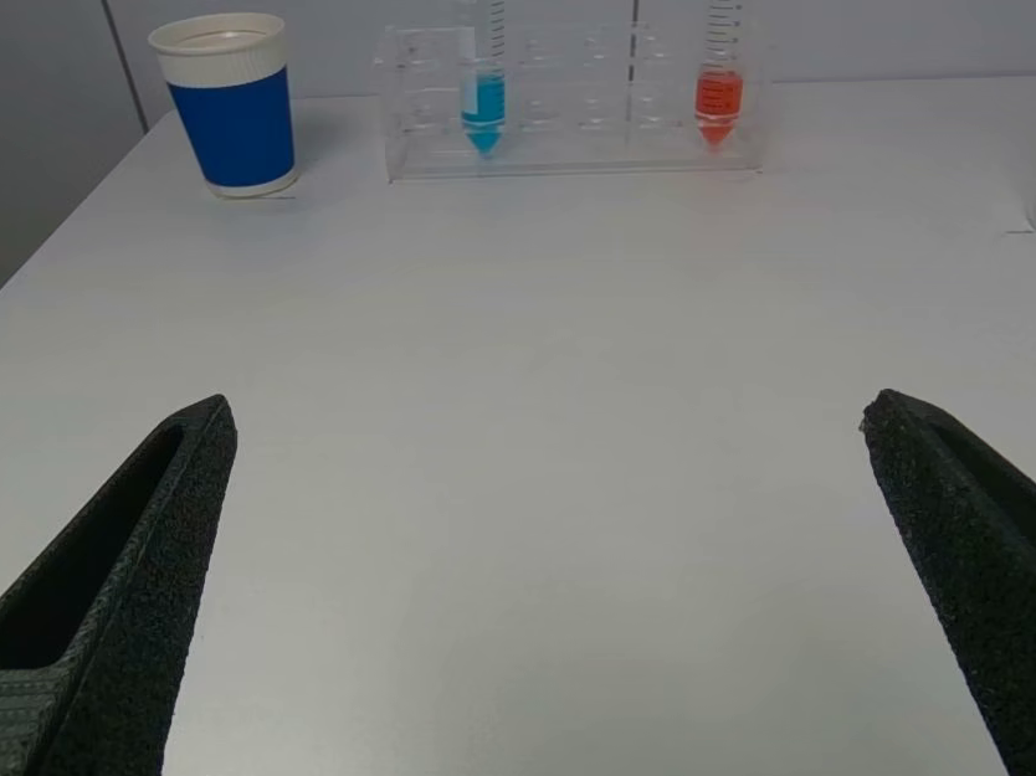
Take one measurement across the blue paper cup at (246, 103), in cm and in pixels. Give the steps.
Actual span ≈ 6.4 cm
Edges: (179, 110), (288, 100)
Apparent span = √((288 - 179)² + (110 - 100)²) = 109 px
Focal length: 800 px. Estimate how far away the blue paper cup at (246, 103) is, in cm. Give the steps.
Depth = focal length × actual span / apparent span = 800 × 6.4 / 109 = 47.0 cm
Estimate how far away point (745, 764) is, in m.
0.225
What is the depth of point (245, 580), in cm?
28.2
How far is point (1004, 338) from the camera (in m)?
0.372
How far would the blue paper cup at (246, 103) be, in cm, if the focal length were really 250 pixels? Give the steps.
Depth = focal length × actual span / apparent span = 250 × 6.4 / 109 = 14.7 cm
